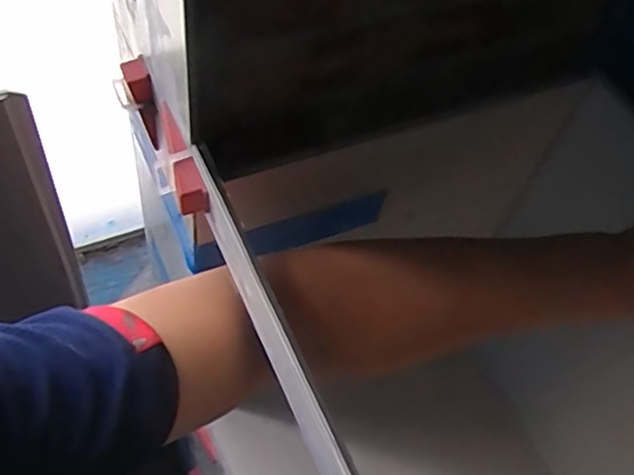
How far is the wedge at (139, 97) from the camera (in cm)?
44.0
